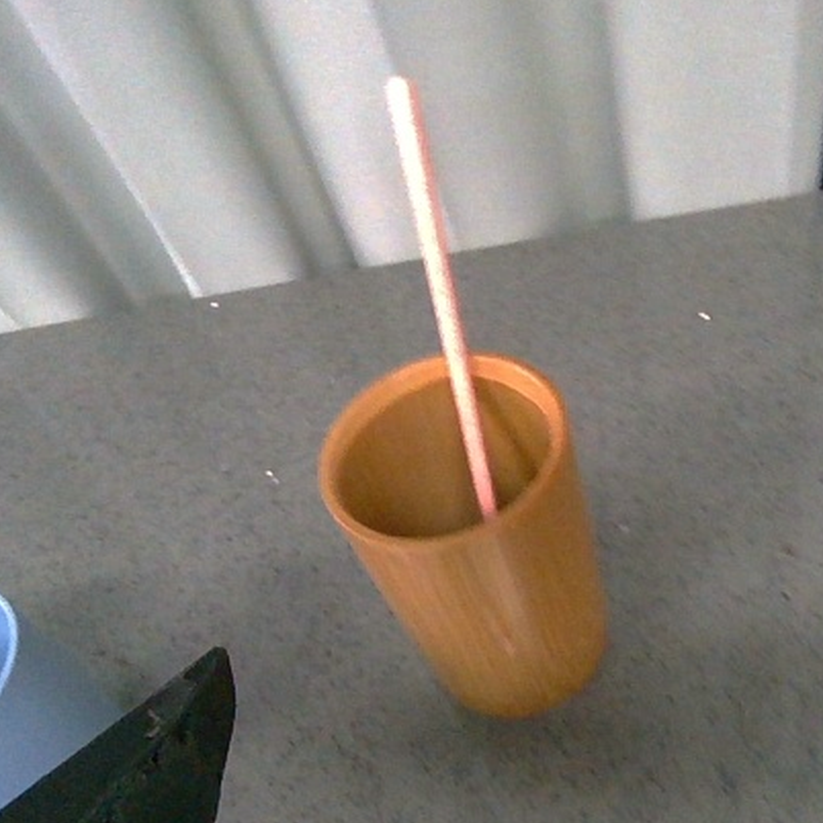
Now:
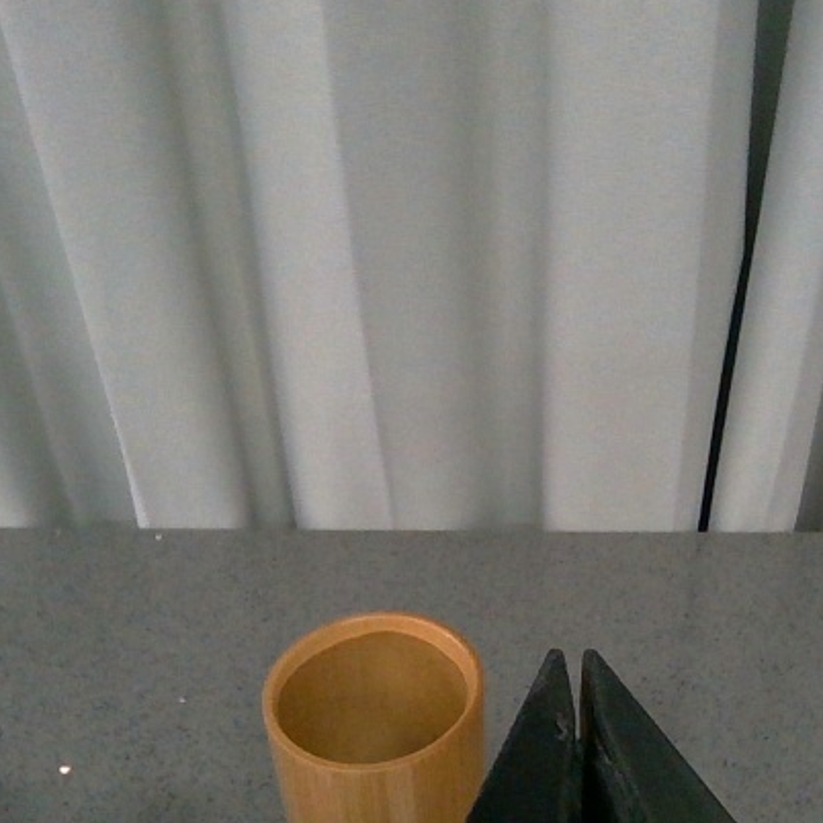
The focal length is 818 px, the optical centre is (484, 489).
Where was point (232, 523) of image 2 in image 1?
[287, 275]
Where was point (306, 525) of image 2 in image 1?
[366, 262]
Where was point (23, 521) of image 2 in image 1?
[79, 312]
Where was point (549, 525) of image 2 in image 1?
[639, 213]
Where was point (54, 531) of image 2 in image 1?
[111, 317]
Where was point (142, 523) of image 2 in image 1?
[194, 292]
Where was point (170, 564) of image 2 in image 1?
[233, 331]
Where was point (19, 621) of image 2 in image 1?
[99, 417]
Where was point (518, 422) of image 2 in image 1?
[585, 92]
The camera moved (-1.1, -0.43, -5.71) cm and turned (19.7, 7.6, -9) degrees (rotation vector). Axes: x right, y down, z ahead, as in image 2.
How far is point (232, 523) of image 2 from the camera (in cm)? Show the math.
Same point in image 1: (287, 275)
Lens distortion: small
Without the rotation = (287, 275) rotated by (-19.7, -7.6, 9) degrees = (191, 521)
Parallax in x = 191 − 232 = -41 px
Pixels from centre = 191 − 484 = -293 px
Depth = (focal length × move right − pixels from centre × move ahead) / parallax = (818 × (-1.1) − (-293) × (-5.71)) / (-41) = (-899.8 − 1673.03) / (-41) = -2572.83 / (-41) = 62.8 cm
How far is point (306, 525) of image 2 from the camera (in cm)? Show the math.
Same point in image 1: (366, 262)
Lens distortion: small
Without the rotation = (366, 262) rotated by (-19.7, -7.6, 9) degrees = (274, 522)
Parallax in x = 274 − 306 = -32 px
Pixels from centre = 274 − 484 = -210 px
Depth = (focal length × move right − pixels from centre × move ahead) / parallax = (818 × (-1.1) − (-210) × (-5.71)) / (-32) = (-899.8 − 1199.1) / (-32) = -2098.9 / (-32) = 65.6 cm
